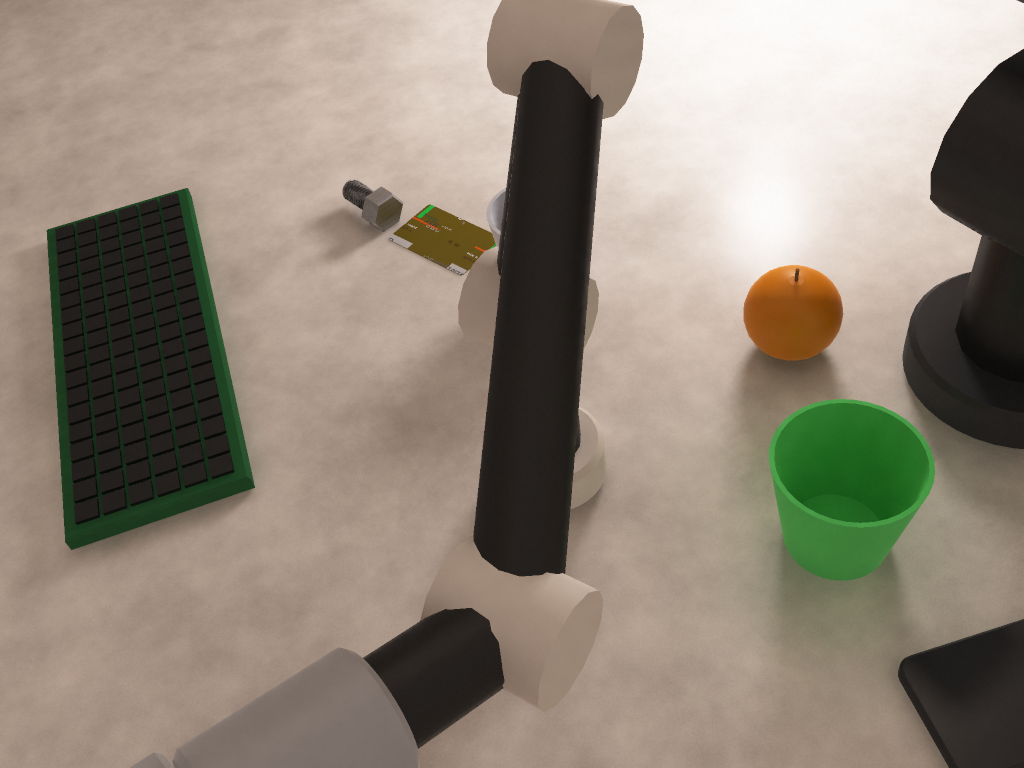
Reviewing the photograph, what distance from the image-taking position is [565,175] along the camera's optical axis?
0.50 metres

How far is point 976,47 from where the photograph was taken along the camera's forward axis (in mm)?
990

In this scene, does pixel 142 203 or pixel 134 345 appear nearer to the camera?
pixel 134 345

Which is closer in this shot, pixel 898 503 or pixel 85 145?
pixel 898 503

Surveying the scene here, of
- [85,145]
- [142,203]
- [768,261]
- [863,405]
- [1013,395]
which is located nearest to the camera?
[863,405]

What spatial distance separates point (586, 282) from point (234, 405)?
1.235ft

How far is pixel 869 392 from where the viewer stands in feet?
2.42

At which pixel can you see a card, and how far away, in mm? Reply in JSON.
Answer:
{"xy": [444, 239], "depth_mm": 898}

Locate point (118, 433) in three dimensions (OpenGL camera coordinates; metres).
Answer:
(-0.288, -0.036, -0.776)

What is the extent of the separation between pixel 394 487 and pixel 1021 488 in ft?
1.34

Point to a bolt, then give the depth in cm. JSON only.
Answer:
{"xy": [374, 204], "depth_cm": 89.3}

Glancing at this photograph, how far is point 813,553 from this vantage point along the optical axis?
0.63 meters

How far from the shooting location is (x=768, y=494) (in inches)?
27.29

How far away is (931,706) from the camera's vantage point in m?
0.58

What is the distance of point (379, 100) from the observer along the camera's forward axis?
104.9cm

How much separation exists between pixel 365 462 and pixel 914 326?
0.39 metres

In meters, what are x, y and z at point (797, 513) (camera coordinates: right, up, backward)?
(0.161, -0.073, -0.599)

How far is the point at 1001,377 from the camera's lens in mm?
689

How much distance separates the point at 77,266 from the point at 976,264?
0.71 meters
